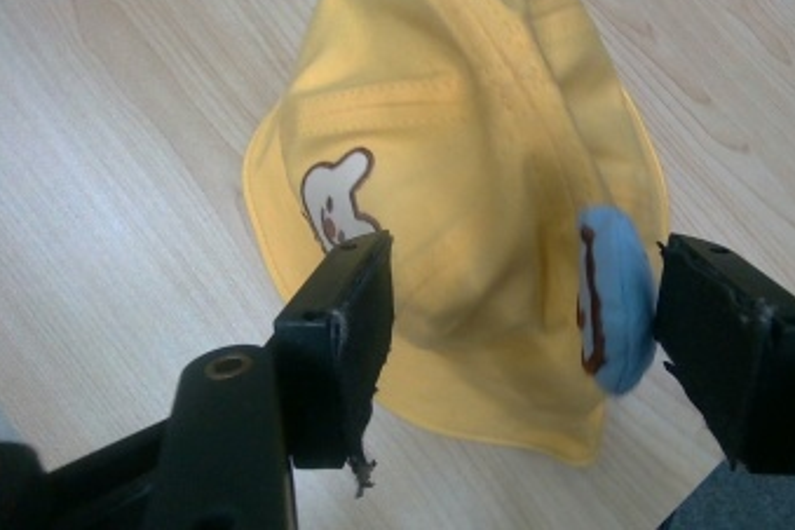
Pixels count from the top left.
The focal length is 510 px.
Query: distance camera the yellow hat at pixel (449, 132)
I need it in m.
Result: 0.153 metres
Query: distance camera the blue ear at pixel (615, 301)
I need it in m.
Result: 0.094 metres
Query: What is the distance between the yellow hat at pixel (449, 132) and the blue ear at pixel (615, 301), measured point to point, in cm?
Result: 8.2 centimetres
